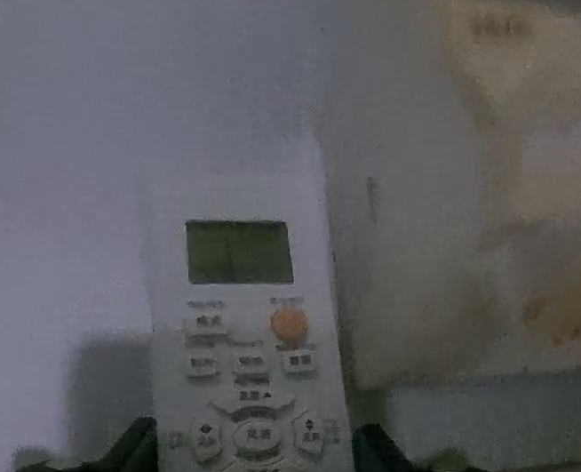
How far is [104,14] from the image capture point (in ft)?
0.708

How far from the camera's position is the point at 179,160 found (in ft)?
0.670

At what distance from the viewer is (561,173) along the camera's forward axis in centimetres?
11.6

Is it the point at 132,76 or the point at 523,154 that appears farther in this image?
the point at 132,76

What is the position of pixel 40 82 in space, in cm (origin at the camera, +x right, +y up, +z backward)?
(-8.3, 5.2, -20.7)

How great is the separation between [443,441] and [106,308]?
0.359ft

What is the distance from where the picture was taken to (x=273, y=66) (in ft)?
0.711

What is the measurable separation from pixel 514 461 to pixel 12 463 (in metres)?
0.155

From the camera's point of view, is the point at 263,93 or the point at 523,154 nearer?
the point at 523,154

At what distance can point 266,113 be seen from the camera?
0.212m

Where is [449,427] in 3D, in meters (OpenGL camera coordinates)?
(0.049, -0.058, -0.194)

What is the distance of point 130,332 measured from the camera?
0.190 metres

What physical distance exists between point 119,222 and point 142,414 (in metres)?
0.058

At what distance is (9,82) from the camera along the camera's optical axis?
0.206 meters

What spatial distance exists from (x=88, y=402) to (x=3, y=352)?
0.099 feet

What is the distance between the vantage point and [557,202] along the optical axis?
0.381 ft
